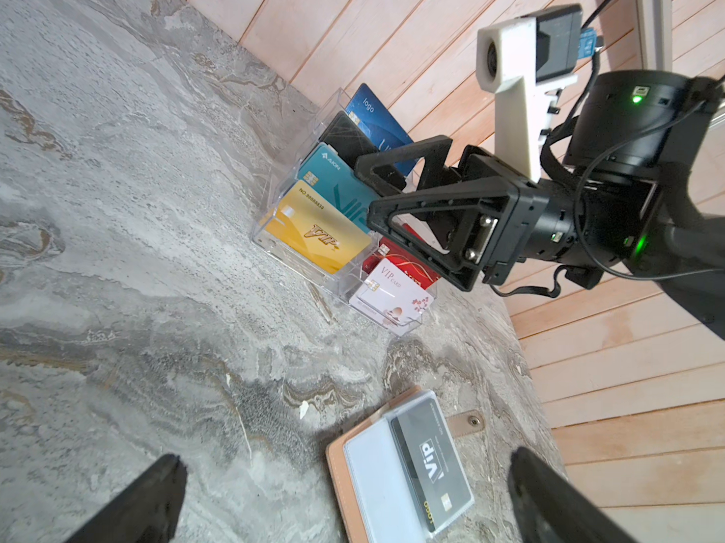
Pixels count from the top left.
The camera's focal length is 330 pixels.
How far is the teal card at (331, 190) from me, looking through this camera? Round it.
27 cm
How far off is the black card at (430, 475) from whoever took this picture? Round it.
29 cm
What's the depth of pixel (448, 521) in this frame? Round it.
28 cm
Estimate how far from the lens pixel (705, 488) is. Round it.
58 cm
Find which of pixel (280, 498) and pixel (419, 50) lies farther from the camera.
Pixel (419, 50)
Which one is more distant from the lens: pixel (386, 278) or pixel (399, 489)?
Pixel (386, 278)
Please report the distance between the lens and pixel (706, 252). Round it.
21 cm
